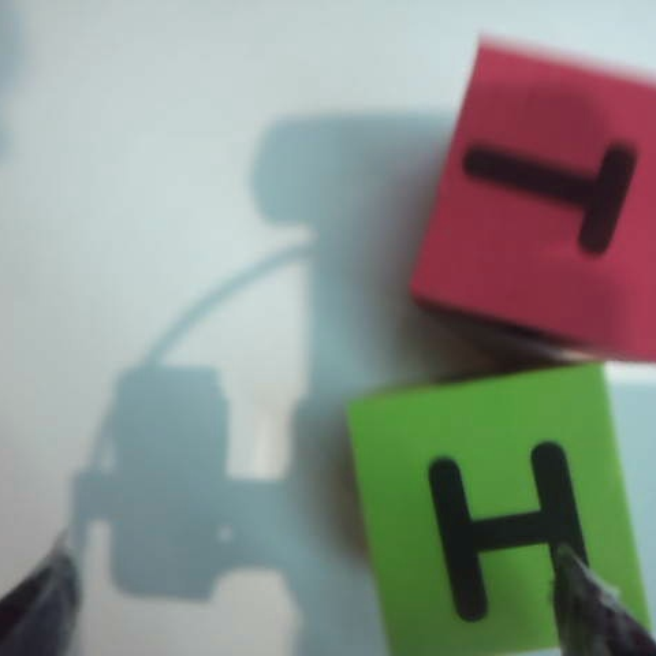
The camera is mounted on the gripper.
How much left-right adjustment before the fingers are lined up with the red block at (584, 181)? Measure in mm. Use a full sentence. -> The left-right offset of the red block at (584, 181) with respect to the end effector is 48 mm right.
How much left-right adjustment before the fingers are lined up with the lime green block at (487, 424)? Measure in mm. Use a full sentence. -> The left-right offset of the lime green block at (487, 424) with respect to the end effector is 31 mm right.
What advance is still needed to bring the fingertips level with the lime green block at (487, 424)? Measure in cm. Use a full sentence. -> Along where the gripper points, the separation between its tips and the lime green block at (487, 424) is 3.1 cm.
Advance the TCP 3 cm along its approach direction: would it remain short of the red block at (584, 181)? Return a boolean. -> true
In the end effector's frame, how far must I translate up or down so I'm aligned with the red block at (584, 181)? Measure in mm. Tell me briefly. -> It's 44 mm up in the gripper's frame.
